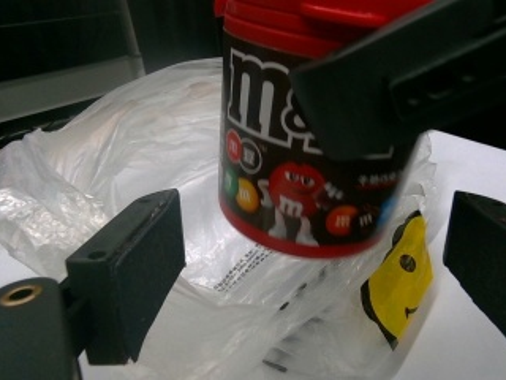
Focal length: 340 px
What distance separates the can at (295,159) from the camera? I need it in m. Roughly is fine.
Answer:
0.07 m
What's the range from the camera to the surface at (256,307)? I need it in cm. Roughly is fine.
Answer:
18 cm
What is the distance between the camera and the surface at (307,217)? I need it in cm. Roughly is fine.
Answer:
8 cm
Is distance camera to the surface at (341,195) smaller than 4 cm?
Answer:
No
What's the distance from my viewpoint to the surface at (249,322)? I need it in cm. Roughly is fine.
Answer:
18 cm
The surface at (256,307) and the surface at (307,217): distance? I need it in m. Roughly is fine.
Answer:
0.11 m
